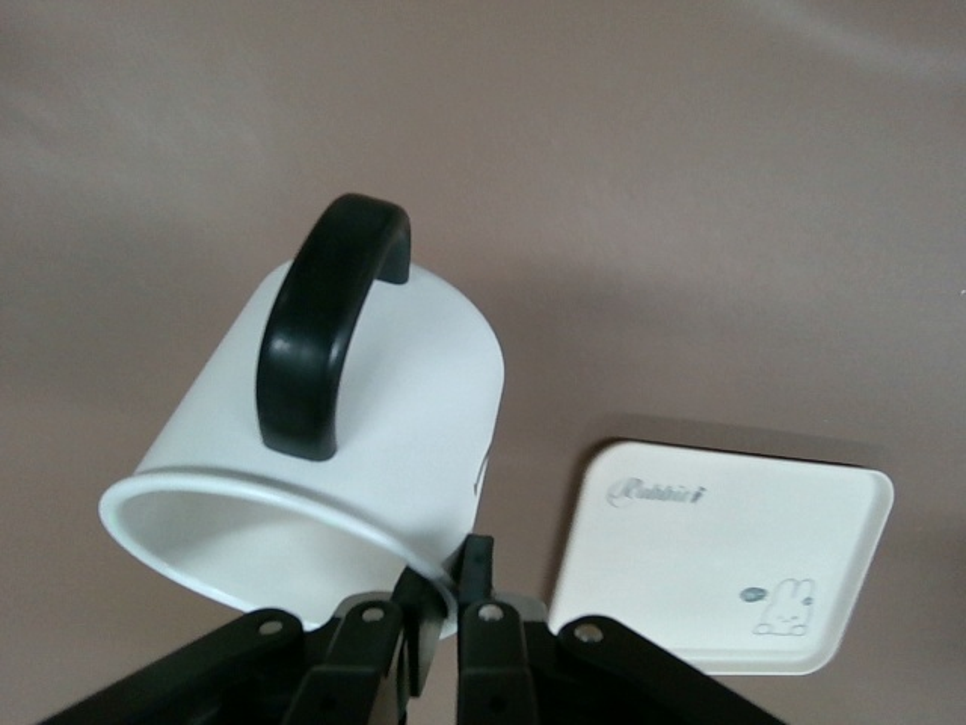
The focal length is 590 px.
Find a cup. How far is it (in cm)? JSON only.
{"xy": [317, 467], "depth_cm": 12.1}
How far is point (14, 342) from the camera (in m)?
0.38
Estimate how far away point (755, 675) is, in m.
0.57
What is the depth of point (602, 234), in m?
0.43
